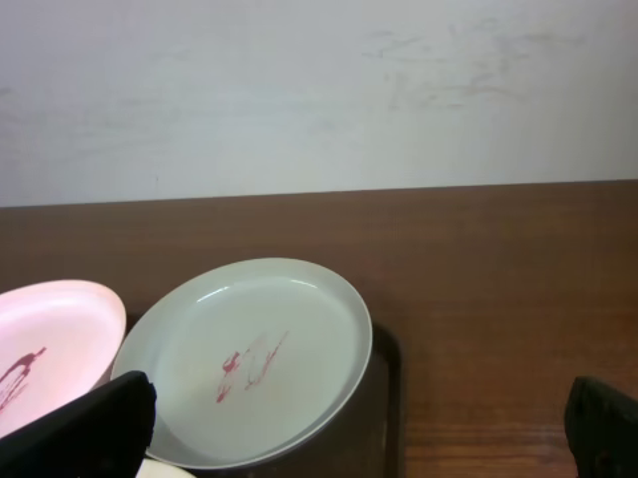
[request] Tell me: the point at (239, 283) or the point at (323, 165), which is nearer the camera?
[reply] Looks like the point at (239, 283).
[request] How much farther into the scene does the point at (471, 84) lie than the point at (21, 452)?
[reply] The gap is 477 millimetres.
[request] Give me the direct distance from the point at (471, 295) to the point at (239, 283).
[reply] About 214 millimetres.
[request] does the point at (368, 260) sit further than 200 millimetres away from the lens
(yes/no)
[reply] Yes
